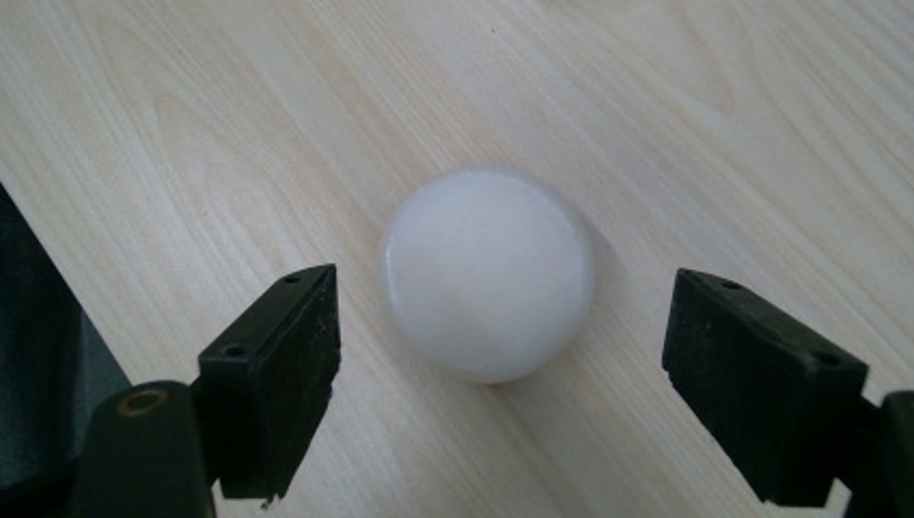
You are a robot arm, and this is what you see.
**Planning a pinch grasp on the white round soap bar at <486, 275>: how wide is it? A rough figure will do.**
About 6 centimeters.

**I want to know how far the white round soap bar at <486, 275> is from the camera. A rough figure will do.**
About 13 centimeters.

